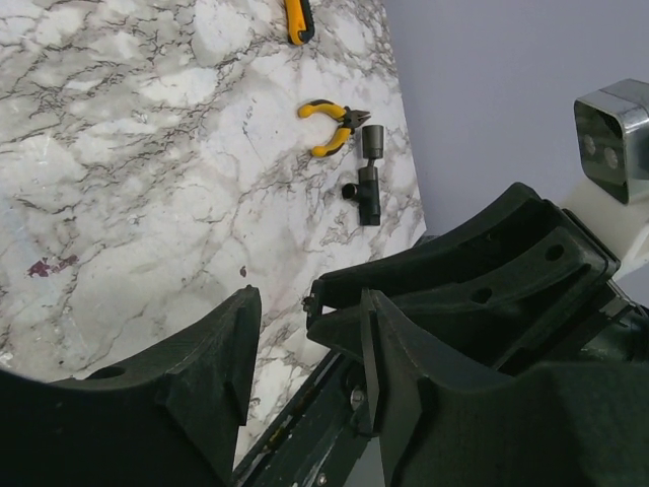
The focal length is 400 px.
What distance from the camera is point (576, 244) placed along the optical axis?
0.151 meters

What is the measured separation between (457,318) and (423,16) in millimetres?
600

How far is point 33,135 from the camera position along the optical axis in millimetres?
211

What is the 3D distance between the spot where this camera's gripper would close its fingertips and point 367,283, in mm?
66

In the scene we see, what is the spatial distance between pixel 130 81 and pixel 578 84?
0.590 metres

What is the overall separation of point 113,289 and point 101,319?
19mm

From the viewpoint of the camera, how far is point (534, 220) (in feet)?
0.634

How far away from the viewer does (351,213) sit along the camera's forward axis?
500 mm

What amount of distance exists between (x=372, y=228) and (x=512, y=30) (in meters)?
0.357

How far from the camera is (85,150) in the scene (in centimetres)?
23.3

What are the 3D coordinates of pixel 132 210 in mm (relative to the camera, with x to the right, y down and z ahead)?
(-127, -25, 256)

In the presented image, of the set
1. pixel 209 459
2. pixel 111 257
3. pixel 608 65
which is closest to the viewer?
pixel 209 459

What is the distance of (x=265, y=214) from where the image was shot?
14.38 inches

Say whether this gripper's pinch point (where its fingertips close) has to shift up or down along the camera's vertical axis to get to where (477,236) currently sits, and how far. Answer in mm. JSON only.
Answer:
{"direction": "up", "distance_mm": 25}

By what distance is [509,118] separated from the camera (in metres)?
0.622

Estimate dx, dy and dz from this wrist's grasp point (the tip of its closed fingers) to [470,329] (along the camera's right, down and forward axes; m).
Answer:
(0.070, 0.017, 0.029)

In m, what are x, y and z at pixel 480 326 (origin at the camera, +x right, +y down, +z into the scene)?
(0.068, 0.035, 0.176)

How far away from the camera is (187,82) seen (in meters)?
0.296

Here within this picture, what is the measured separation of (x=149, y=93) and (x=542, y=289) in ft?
0.872

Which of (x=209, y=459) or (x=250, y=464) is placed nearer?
(x=209, y=459)

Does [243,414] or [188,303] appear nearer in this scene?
[243,414]

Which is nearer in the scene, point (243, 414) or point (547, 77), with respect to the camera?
point (243, 414)

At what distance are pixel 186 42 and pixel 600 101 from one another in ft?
0.897

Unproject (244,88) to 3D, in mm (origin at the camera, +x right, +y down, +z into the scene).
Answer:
(-73, -140, 348)

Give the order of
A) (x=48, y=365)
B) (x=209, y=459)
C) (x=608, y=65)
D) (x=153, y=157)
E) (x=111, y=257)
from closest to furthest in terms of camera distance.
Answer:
(x=209, y=459) < (x=48, y=365) < (x=111, y=257) < (x=153, y=157) < (x=608, y=65)

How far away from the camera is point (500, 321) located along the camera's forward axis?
172mm

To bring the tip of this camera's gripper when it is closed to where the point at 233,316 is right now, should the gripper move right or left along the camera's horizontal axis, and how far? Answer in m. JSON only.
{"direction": "left", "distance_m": 0.020}
